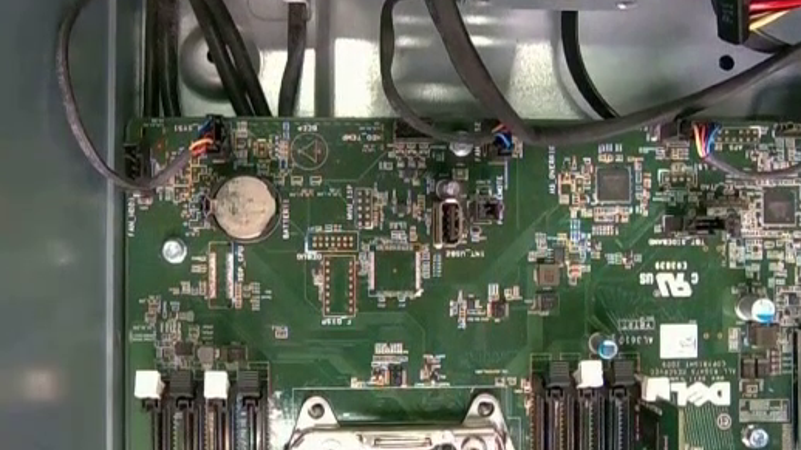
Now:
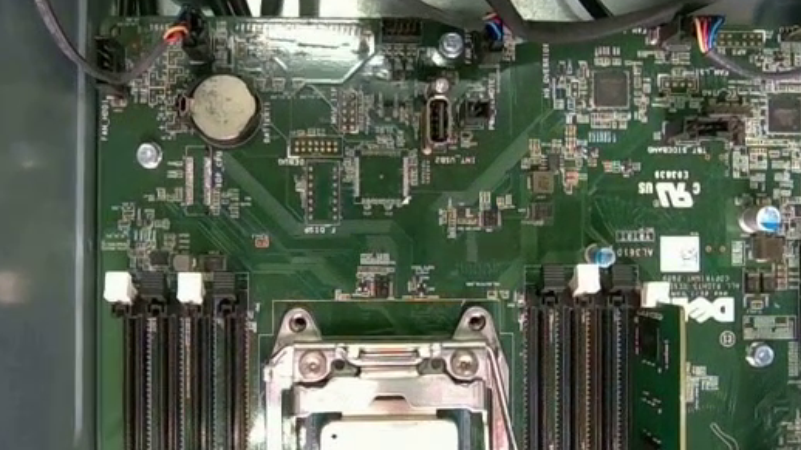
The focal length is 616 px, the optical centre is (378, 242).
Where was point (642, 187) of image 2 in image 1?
[643, 278]
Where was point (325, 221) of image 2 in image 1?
[341, 313]
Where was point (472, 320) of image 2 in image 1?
[481, 406]
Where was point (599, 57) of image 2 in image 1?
[602, 154]
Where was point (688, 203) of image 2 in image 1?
[687, 292]
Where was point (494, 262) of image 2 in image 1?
[502, 350]
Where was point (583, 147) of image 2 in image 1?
[587, 240]
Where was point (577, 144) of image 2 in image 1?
[581, 237]
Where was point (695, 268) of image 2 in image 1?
[693, 354]
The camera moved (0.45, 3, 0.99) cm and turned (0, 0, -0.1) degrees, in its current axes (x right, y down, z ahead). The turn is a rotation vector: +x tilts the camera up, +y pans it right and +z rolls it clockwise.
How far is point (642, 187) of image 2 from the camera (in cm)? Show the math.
Same point in image 1: (643, 278)
Lens distortion: small
Corrected for the turn = (643, 278) rotated by (0, 0, 0.1) degrees = (643, 278)
Parallax in y = 278 - 187 = 91 px
Pixels from centre = 278 - 242 = 36 px
Depth = (focal length * move down - pixels from centre * move ahead) / parallax = (616 * 3 - 36 * 0.99) / 91 = (1848 - 35.64) / 91 = 1812.36 / 91 = 19.9 cm
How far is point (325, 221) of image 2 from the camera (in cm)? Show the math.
Same point in image 1: (341, 313)
Lens distortion: small
Corrected for the turn = (341, 313) rotated by (0, 0, 0.1) degrees = (341, 313)
Parallax in y = 313 - 221 = 92 px
Pixels from centre = 313 - 242 = 71 px
Depth = (focal length * move down - pixels from centre * move ahead) / parallax = (616 * 3 - 71 * 0.99) / 92 = (1848 - 70.29) / 92 = 1777.71 / 92 = 19.3 cm
